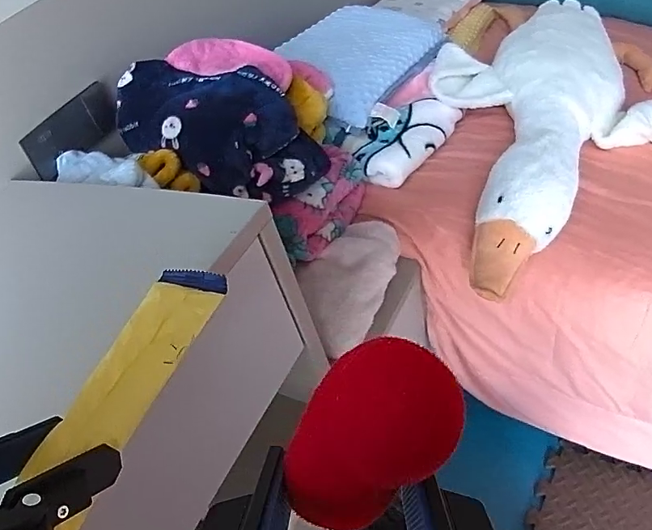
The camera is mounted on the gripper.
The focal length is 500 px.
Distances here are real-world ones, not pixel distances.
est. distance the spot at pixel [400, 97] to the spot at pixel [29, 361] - 76.2cm.
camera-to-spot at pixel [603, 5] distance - 128.5cm.
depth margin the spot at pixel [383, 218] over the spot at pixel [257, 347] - 35.3cm.
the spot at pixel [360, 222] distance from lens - 77.3cm.
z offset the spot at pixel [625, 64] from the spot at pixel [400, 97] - 13.9cm.
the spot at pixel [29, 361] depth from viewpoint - 33.3cm.
